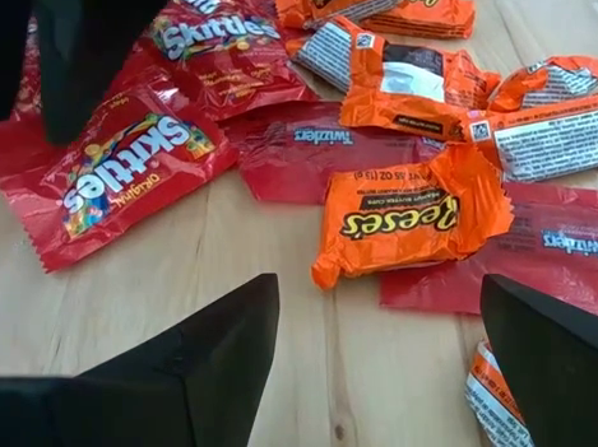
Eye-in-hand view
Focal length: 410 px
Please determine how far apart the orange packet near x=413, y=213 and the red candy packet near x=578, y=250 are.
2.6 inches
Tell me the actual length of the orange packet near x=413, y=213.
2.6 inches
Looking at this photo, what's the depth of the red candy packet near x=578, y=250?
6.2 inches
